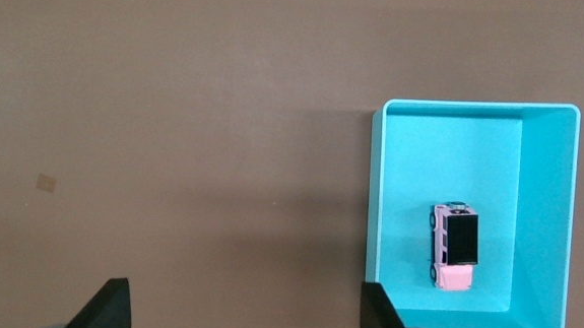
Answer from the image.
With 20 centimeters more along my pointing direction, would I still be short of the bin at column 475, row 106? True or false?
true
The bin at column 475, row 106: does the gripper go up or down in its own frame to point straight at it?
up
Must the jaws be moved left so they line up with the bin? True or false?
false
